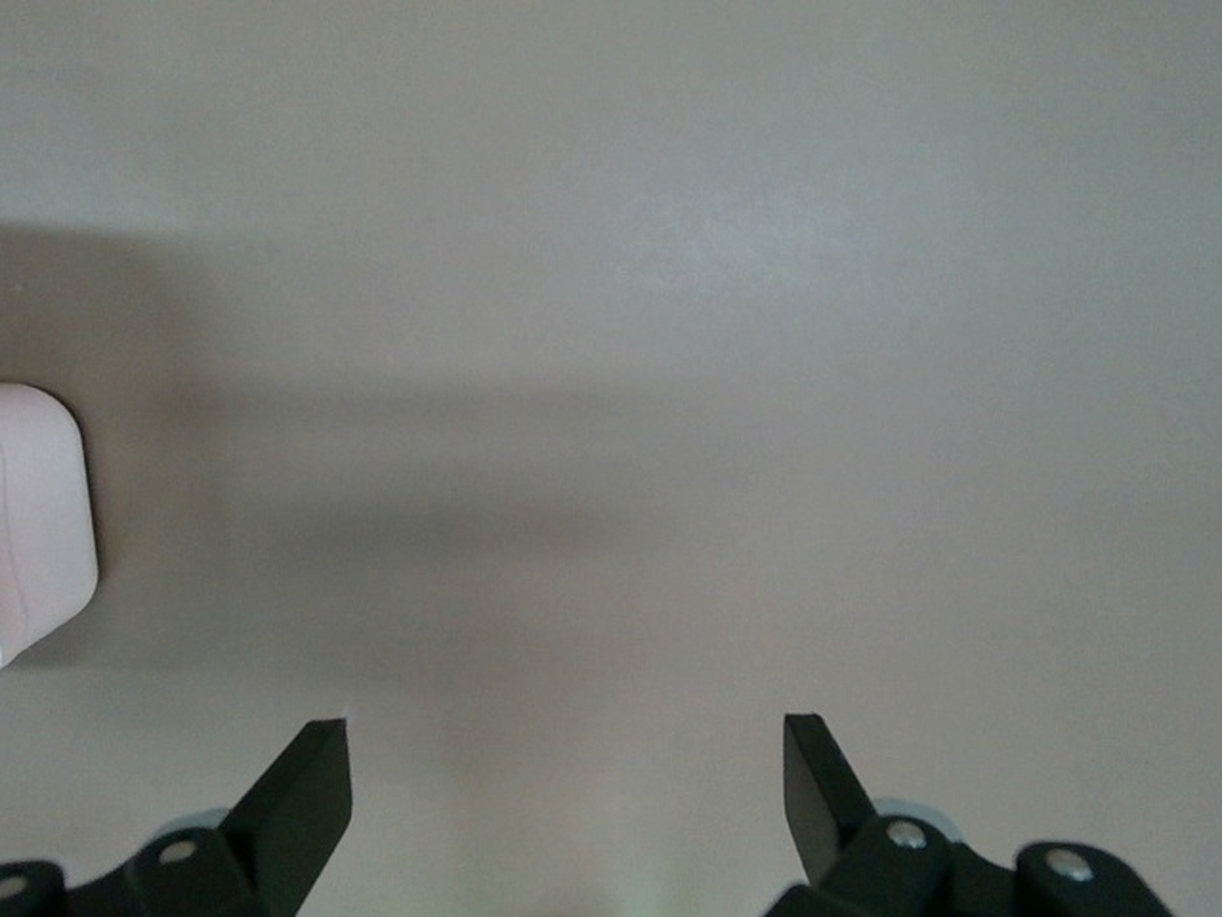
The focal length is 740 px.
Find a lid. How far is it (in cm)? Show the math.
Pixel: (39, 516)
Edge pixels: (49, 396), (49, 633)
Size in the image = 633 - 396 = 237 px
Actual size ≈ 17.8 cm
Depth = focal length * actual size / size in the image = 740 * 17.8 / 237 = 55.6 cm
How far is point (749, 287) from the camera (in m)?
0.547
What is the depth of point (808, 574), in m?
0.591
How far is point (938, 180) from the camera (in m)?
0.527
